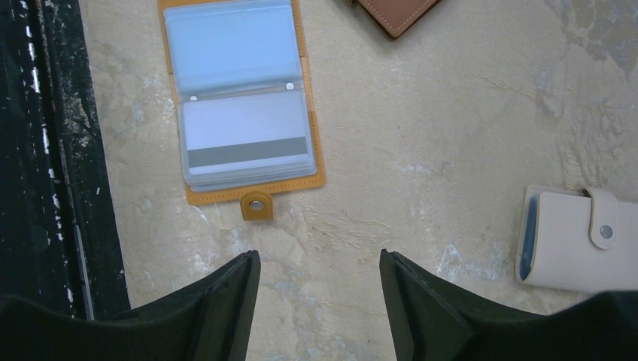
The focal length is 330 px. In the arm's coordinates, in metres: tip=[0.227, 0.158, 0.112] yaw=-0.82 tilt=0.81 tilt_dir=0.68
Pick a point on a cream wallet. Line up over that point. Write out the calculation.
Cream wallet: at (575, 236)
Spot straight below the gripper: (309, 241)
Offset right in the image ≈ 0.200 m
Offset up in the image ≈ 0.003 m
Image right, in the arm's axes = (cos(yaw), sin(yaw)) = (cos(-0.82), sin(-0.82)) = (0.682, -0.731)
Image up, in the arm's axes = (-sin(yaw), cos(yaw)) = (0.731, 0.682)
Move = offset right * image right + offset up * image up = 0.200 * (0.682, -0.731) + 0.003 * (0.731, 0.682) = (0.139, -0.144) m
Goal = tip + move = (0.227, 0.158) + (0.139, -0.144) = (0.366, 0.014) m
Distance to move = sqrt(0.139^2 + (-0.144)^2) = 0.200 m
Lined up to begin with (within 0.02 m)? 0.200 >= 0.02, so no
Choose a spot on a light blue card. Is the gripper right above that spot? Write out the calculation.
Light blue card: at (229, 49)
Spot straight below the gripper: (309, 241)
Offset right in the image ≈ -0.059 m
Offset up in the image ≈ 0.144 m
Image right, in the arm's axes = (cos(yaw), sin(yaw)) = (cos(-0.82), sin(-0.82)) = (0.682, -0.731)
Image up, in the arm's axes = (-sin(yaw), cos(yaw)) = (0.731, 0.682)
Move = offset right * image right + offset up * image up = -0.059 * (0.682, -0.731) + 0.144 * (0.731, 0.682) = (0.065, 0.141) m
Goal = tip + move = (0.227, 0.158) + (0.065, 0.141) = (0.292, 0.299) m
Distance to move = sqrt(0.065^2 + 0.141^2) = 0.155 m
Lined up (within 0.02 m)? 0.155 >= 0.02, so no
